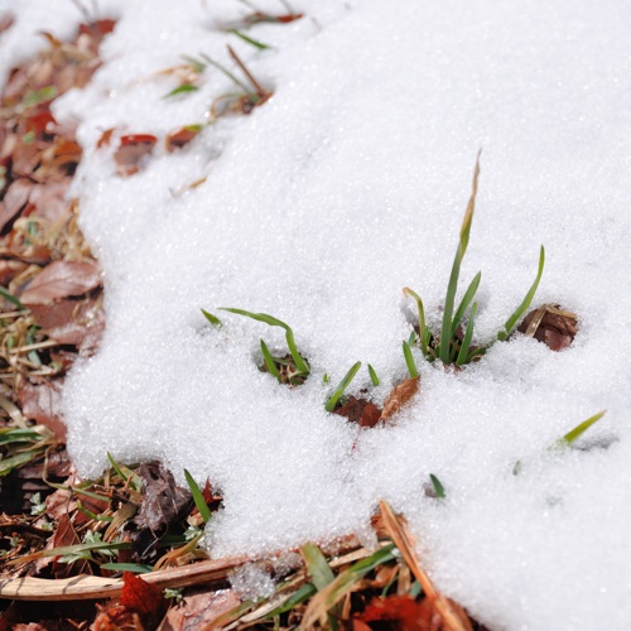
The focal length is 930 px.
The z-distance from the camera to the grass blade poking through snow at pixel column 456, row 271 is 16.3 inches.
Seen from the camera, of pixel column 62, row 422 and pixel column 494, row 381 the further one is pixel column 62, row 422.
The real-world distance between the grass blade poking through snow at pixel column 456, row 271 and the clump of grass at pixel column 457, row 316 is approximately 1.3 inches.
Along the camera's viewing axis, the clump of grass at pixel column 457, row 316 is 17.4 inches out.
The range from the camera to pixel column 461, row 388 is 17.2 inches.
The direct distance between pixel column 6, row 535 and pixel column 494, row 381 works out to 10.2 inches.
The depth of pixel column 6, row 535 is 18.9 inches.
